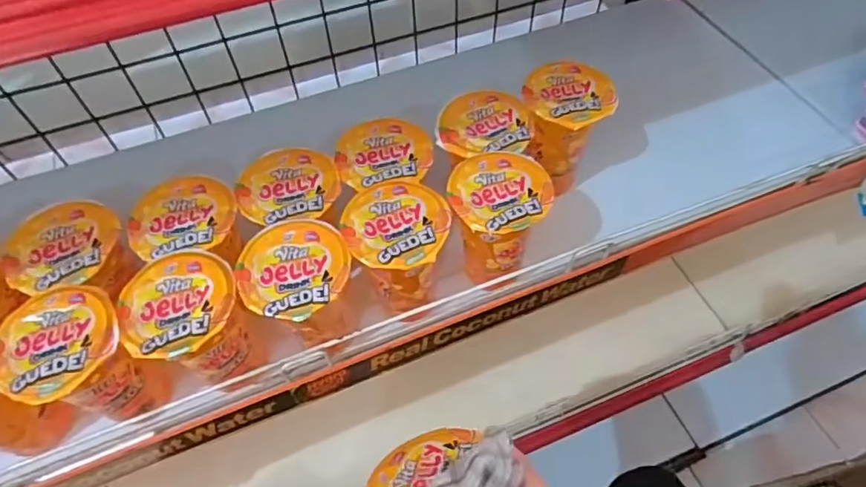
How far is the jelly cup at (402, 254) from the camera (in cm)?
39.6
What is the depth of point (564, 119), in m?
0.43
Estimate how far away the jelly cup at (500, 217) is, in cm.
40.5
